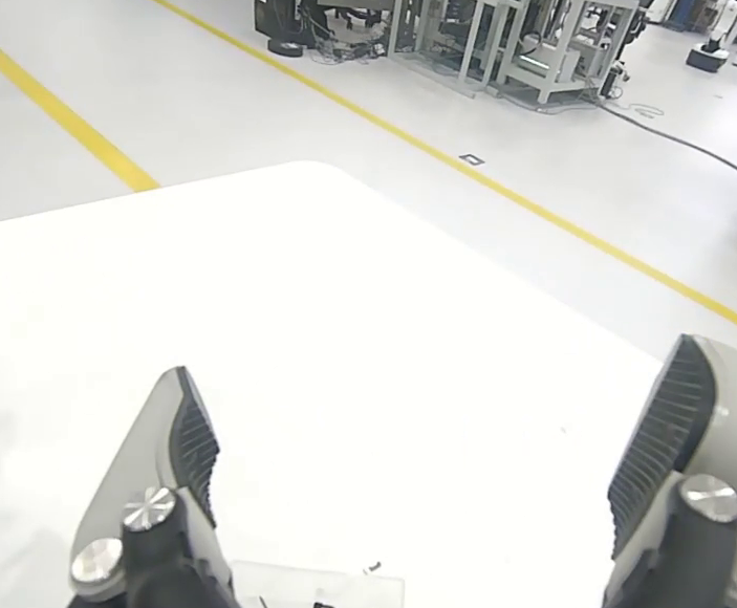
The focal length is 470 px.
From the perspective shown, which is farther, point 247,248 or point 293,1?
point 293,1

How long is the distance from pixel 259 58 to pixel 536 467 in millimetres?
3565

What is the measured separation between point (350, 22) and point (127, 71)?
2.02 meters

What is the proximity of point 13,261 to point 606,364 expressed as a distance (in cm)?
56.8

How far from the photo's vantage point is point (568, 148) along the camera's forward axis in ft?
10.09

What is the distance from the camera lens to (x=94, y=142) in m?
2.08

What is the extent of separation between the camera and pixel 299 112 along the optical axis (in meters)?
2.73

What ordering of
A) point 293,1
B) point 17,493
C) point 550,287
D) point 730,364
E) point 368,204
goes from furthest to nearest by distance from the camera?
point 293,1, point 550,287, point 368,204, point 17,493, point 730,364

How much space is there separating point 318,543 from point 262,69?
3361mm

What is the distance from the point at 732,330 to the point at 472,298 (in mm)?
1839

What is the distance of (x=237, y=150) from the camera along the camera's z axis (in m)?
2.25

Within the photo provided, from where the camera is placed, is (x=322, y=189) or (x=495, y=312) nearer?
(x=495, y=312)

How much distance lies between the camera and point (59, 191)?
177.1 centimetres

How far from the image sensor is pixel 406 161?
8.133 ft

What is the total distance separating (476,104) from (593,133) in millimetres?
915

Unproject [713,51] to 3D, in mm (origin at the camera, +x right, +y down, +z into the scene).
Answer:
(3987, -2880, 5167)

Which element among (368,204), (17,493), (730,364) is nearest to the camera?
(730,364)

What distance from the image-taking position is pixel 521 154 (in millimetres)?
2846

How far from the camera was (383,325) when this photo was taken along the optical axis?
0.46m

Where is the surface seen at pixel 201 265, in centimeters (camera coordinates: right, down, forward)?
(-16.2, -3.5, 48.9)

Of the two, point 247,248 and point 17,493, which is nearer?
point 17,493

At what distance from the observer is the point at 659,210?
255.2cm

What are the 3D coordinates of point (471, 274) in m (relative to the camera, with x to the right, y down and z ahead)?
(0.127, -0.033, 0.555)
